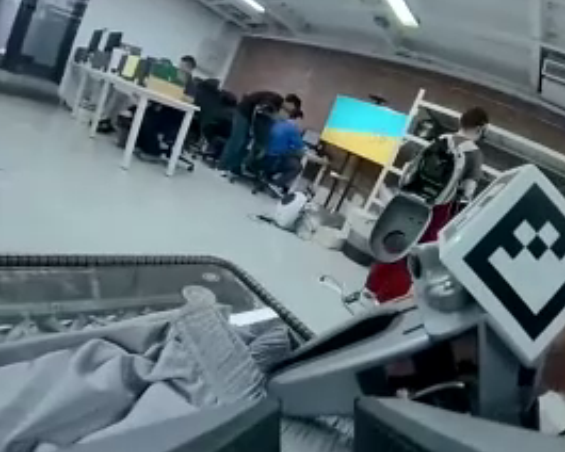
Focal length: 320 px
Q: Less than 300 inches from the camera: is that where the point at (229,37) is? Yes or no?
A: yes
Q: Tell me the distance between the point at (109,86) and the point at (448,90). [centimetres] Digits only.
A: 427
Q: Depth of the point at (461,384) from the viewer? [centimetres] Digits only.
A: 14
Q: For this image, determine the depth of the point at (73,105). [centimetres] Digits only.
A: 443
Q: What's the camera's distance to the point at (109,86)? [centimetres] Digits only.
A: 356
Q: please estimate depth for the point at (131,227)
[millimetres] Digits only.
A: 1897
